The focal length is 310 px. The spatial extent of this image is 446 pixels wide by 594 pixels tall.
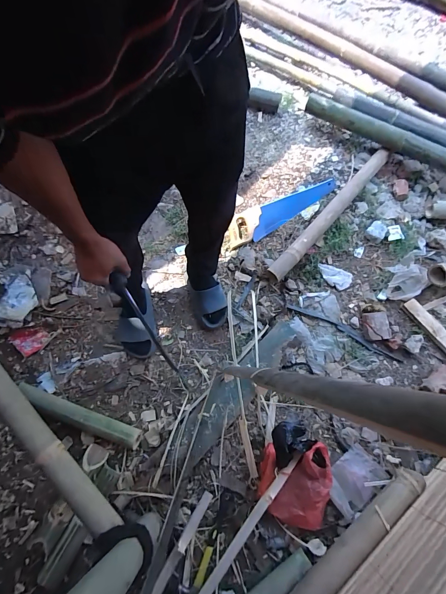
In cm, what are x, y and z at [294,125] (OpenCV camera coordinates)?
(34.5, -83.2, 153.5)

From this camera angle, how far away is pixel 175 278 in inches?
47.82

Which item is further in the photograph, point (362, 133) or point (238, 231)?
point (362, 133)

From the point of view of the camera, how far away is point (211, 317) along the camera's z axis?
3.776 feet

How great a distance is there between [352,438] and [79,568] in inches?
35.27

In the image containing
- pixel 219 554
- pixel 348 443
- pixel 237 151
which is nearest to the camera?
pixel 237 151

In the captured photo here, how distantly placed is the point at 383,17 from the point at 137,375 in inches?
98.19

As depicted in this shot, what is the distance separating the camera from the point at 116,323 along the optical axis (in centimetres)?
112.9

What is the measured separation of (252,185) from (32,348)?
109.9 cm

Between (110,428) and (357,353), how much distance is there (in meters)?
0.882

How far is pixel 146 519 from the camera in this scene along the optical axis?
849mm

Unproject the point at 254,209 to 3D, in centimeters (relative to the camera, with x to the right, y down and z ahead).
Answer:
(13.0, -36.3, 130.8)

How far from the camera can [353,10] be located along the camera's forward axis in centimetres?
199.9

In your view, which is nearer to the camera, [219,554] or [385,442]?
[219,554]

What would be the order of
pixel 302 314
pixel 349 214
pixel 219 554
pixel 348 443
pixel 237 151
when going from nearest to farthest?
pixel 237 151 → pixel 219 554 → pixel 348 443 → pixel 302 314 → pixel 349 214

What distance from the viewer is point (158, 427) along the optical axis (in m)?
0.996

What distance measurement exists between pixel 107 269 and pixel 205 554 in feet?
2.783

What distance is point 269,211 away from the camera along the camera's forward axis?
131.7 centimetres

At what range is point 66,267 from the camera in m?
1.210

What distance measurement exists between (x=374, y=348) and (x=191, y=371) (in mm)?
672

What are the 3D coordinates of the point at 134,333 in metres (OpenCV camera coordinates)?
(-0.320, 0.133, 1.112)

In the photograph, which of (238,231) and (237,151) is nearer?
(237,151)

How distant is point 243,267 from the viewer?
1.228 metres
